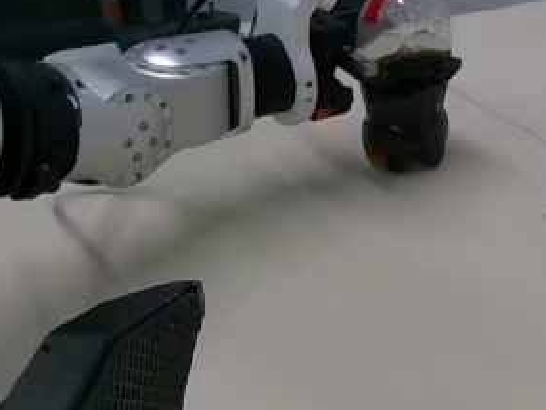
Q: How far apart are the surface at (98, 133) and the surface at (495, 140) in real space, point to point? Use a full sentence.
A: distance from the surface at (98, 133) to the surface at (495, 140) is roughly 30.5 centimeters
Q: How far into the scene is the surface at (219, 62), counting from the camera? Use a full sentence.
A: The image puts the surface at (219, 62) at a depth of 42.2 centimeters.
Q: ok so the surface at (52, 75) and the surface at (495, 140), which one is further away from the camera in this shot
Use a full sentence.
A: In this photo, of the surface at (52, 75) and the surface at (495, 140), the more distant one is the surface at (495, 140).
Q: From the camera, how far is the surface at (389, 169)? Use a full sentence.
A: The depth at the surface at (389, 169) is 50.7 centimeters.
Q: What's the camera's distance to the surface at (77, 83)? Use a full sentence.
A: The camera sees the surface at (77, 83) at a depth of 38.3 centimeters.
Q: How far back from the lens is the surface at (98, 133)? Use a full sentence.
A: Relative to the camera, the surface at (98, 133) sits at a depth of 38.4 centimeters.
